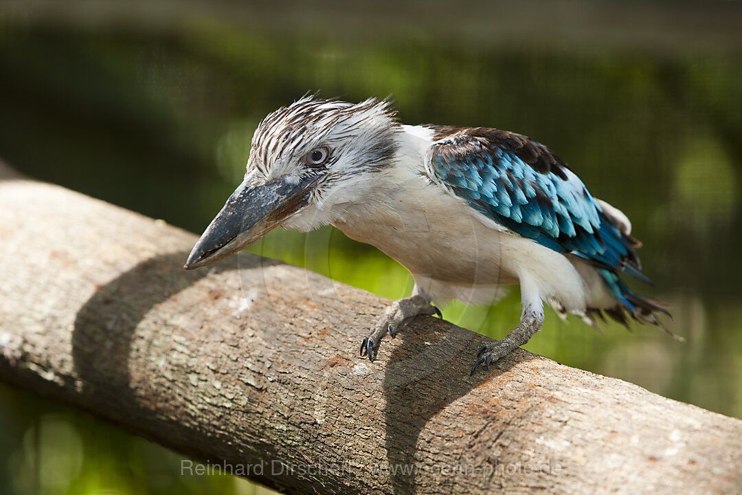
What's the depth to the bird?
0.536 metres
